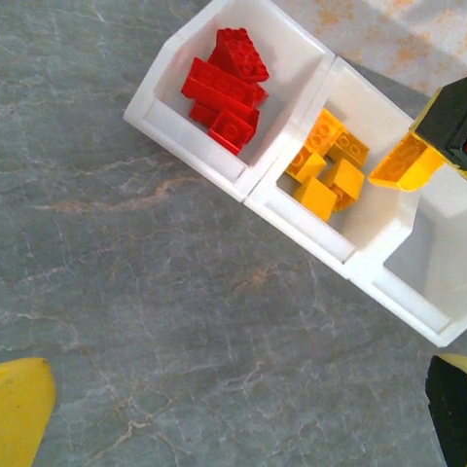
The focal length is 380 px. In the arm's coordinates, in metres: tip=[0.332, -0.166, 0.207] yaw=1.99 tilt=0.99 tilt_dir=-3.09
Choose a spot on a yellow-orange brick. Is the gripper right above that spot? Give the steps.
Yellow-orange brick: at (401, 163)
Going straight down, the gripper lands at: (101, 400)
Offset right in the picture ≈ 0.151 m
Offset up in the picture ≈ 0.142 m
Picture right, in the arm's axes = (cos(yaw), sin(yaw)) = (cos(1.99), sin(1.99)) = (-0.407, 0.913)
Picture up, in the arm's axes = (-sin(yaw), cos(yaw)) = (-0.913, -0.407)
Move = offset right × picture right + offset up × picture up = 0.151 × (-0.407, 0.913) + 0.142 × (-0.913, -0.407) = (-0.191, 0.080) m
Goal = tip + move = (0.332, -0.166) + (-0.191, 0.080) = (0.141, -0.086) m
Distance to move = √((-0.191)² + 0.080²) = 0.207 m
Lined up (within 0.02 m)? 0.207 ≥ 0.02, so no
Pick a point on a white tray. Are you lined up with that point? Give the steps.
White tray: at (248, 187)
Going straight down, the gripper lands at: (101, 400)
Offset right in the picture ≈ 0.089 m
Offset up in the picture ≈ 0.164 m
Picture right, in the arm's axes = (cos(yaw), sin(yaw)) = (cos(1.99), sin(1.99)) = (-0.407, 0.913)
Picture up, in the arm's axes = (-sin(yaw), cos(yaw)) = (-0.913, -0.407)
Move = offset right × picture right + offset up × picture up = 0.089 × (-0.407, 0.913) + 0.164 × (-0.913, -0.407) = (-0.186, 0.015) m
Goal = tip + move = (0.332, -0.166) + (-0.186, 0.015) = (0.146, -0.151) m
Distance to move = √((-0.186)² + 0.015²) = 0.187 m
Lined up (within 0.02 m)? 0.187 ≥ 0.02, so no
